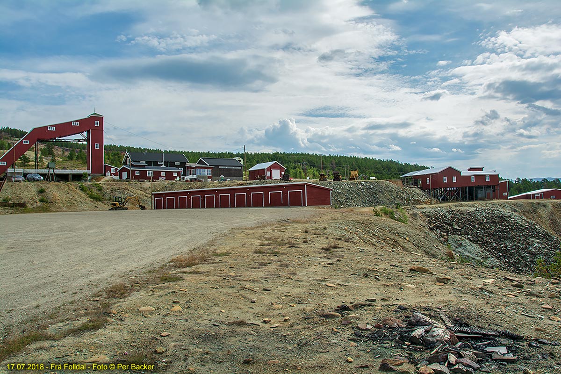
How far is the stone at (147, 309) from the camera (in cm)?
693.8
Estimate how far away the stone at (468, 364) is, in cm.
462.5
